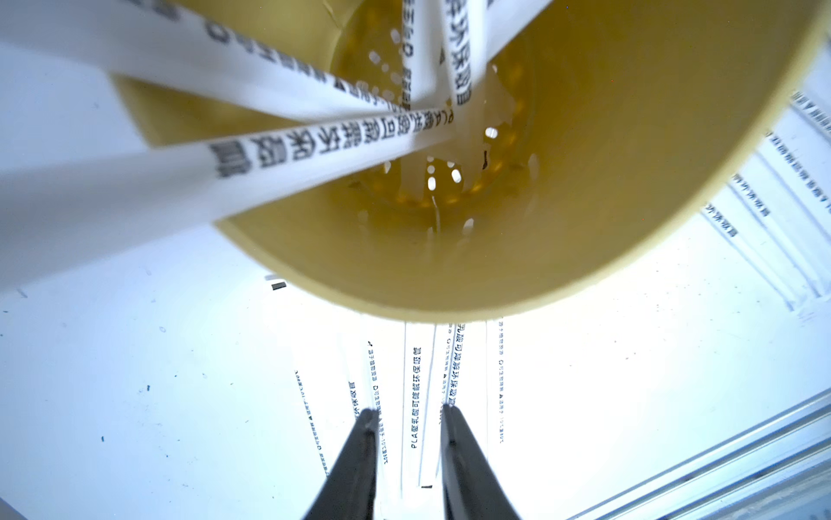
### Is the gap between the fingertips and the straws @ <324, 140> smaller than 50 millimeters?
No

